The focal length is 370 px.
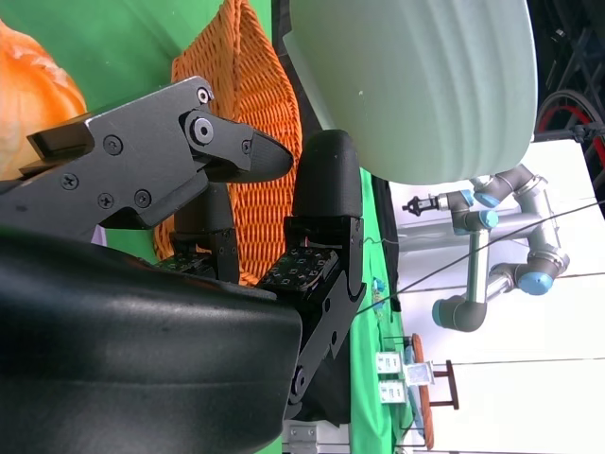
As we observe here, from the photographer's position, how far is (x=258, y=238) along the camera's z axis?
0.428 metres

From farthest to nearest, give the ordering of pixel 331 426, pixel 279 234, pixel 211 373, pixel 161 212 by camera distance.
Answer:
1. pixel 331 426
2. pixel 279 234
3. pixel 161 212
4. pixel 211 373

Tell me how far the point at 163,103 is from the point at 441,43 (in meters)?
0.160

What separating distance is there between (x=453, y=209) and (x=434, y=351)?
34.05 inches

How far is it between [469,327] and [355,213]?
4.792 feet

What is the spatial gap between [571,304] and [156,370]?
2.217 m

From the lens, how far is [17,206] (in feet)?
0.202

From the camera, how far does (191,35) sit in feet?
1.380

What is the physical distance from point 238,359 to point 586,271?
2.206 meters

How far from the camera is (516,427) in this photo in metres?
1.713

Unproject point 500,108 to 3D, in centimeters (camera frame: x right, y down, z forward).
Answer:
(11.0, -6.7, 20.7)

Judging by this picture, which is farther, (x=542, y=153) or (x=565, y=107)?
(x=565, y=107)

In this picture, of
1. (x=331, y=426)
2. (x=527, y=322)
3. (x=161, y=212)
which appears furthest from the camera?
(x=527, y=322)

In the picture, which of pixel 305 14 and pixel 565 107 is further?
pixel 565 107

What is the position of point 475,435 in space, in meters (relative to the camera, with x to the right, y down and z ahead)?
(0.818, 1.014, 1.757)

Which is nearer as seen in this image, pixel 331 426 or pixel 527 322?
pixel 331 426

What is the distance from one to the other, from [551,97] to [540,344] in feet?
15.722

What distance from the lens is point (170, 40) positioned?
1.238ft

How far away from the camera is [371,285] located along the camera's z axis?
93.2 centimetres

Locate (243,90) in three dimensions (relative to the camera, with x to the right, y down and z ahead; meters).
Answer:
(-0.077, -0.165, 0.446)

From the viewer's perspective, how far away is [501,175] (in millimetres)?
1700

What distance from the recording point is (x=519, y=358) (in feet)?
6.033

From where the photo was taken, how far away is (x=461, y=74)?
0.643ft
